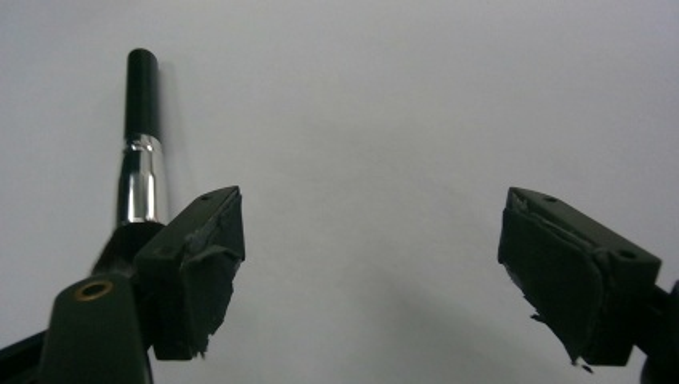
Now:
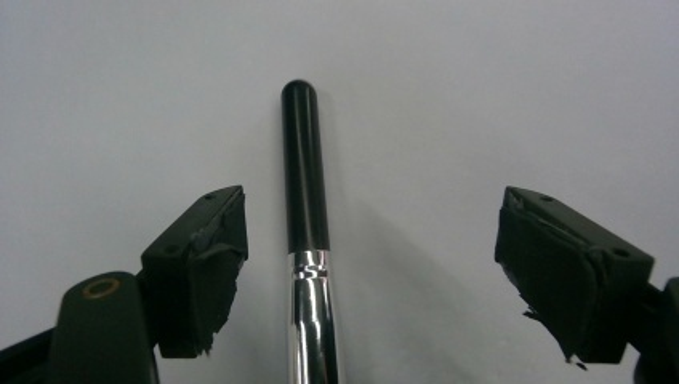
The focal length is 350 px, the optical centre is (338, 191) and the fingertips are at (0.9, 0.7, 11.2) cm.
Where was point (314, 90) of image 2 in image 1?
[154, 56]
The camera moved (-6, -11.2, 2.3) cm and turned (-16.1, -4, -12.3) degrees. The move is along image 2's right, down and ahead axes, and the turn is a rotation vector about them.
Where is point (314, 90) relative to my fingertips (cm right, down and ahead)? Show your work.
In image 1: (154, 56)
Lens distortion: small
With the camera's turn undone = (154, 56) rotated by (16.1, 4, 12.3) degrees = (202, -109)
Parallax in y = -109 - 90 = -199 px
Pixels from centre = -109 - 191 = -300 px
Depth = (focal length * move down - pixels from centre * move ahead) / parallax = (350 * (-11.2) - (-300) * 2.3) / (-199) = (-3920 - (-690)) / (-199) = -3230 / (-199) = 16.2 cm
Right of the camera = (x - centre x) * depth / focal length = (314 - 338) * 16.2 / 350 = -1.1 cm
Down from the camera = (y - centre y) * depth / focal length = (90 - 191) * 16.2 / 350 = -4.7 cm
Offset = (right, down, depth) - fingertips = (-1.1, -4.7, 16.2) - (0.9, 0.7, 11.2) = (-2.0, -5.4, 5.0) cm
If I closed now, would that point be between the fingertips? no
